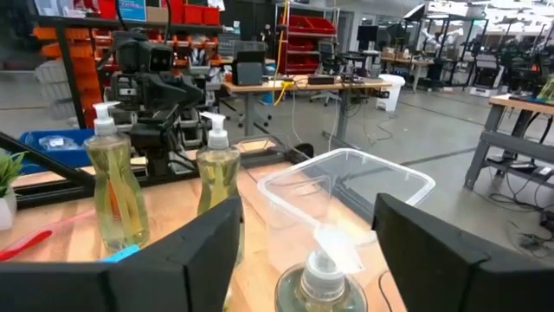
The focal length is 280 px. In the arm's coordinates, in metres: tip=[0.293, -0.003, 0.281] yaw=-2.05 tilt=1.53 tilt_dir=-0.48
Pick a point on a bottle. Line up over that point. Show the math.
Bottle: at (122, 217)
Spot straight below the gripper: below the image
Offset right in the image ≈ -0.269 m
Offset up in the image ≈ 0.294 m
Image right, in the arm's axes = (cos(yaw), sin(yaw)) = (cos(-2.05), sin(-2.05)) = (-0.461, -0.887)
Image up, in the arm's axes = (-sin(yaw), cos(yaw)) = (0.887, -0.461)
Move = offset right · image right + offset up · image up = -0.269 · (-0.461, -0.887) + 0.294 · (0.887, -0.461) = (0.385, 0.103) m
Target = tip + move = (0.293, -0.003) + (0.385, 0.103) = (0.678, 0.100) m
Length of the move = √(0.385² + 0.103²) = 0.399 m
Lined up before moving (within 0.02 m)? 0.399 ≥ 0.02, so no
